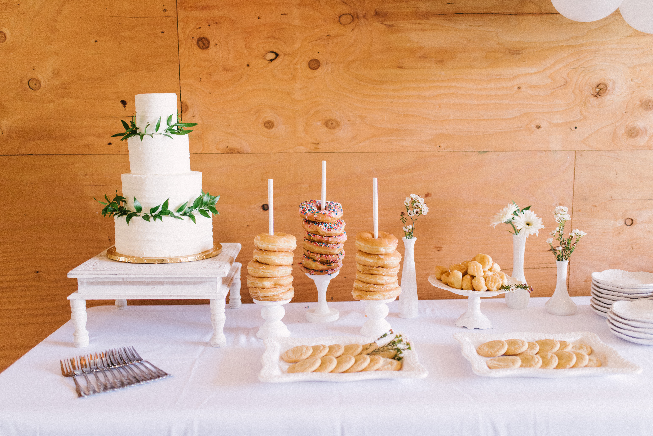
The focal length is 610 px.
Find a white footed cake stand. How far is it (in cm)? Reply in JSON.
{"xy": [471, 305], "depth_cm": 148.2}
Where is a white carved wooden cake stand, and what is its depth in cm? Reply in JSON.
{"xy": [158, 285], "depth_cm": 137.0}
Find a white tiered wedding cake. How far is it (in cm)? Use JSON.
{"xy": [160, 186], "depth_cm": 139.5}
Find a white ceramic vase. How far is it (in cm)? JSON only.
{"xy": [409, 282], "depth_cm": 156.0}
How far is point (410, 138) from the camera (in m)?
1.714
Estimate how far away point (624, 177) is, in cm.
175.8
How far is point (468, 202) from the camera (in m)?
1.749
